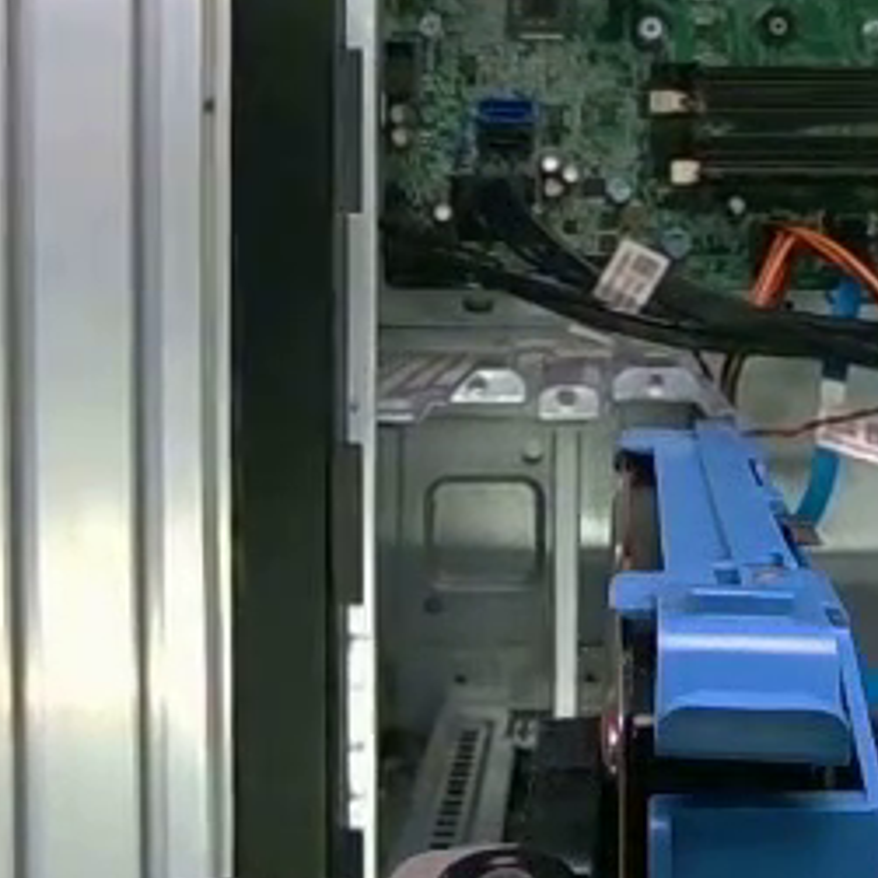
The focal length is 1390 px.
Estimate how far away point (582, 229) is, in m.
0.421
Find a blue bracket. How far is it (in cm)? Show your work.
Position in the image: (764, 862)
Opposite edges: (658, 759), (874, 741)
Size in the image = √((874 - 658)² + (759 - 741)²) = 217 px
Actual size ≈ 2.0 cm
Depth = focal length × actual size / size in the image = 1390 × 2.0 / 217 = 12.8 cm
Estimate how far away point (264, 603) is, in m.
0.263
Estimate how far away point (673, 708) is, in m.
0.126
